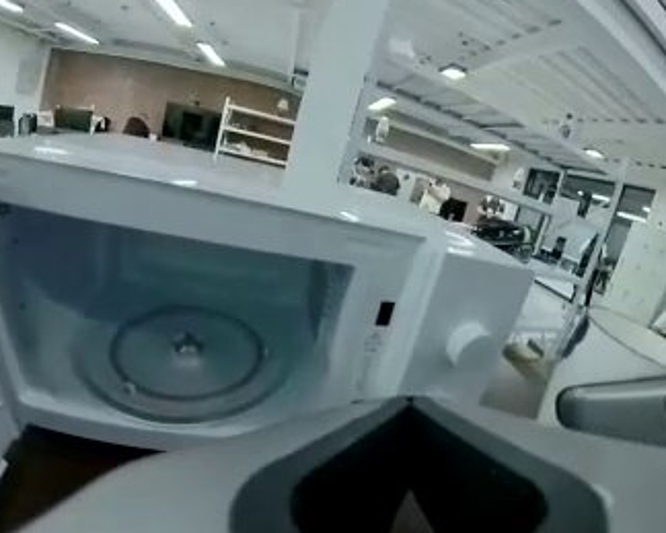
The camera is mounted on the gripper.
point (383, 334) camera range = 24cm
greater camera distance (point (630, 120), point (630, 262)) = point (630, 262)
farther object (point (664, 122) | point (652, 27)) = point (664, 122)
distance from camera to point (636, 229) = 315cm
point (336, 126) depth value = 112cm
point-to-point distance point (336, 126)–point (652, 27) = 216cm
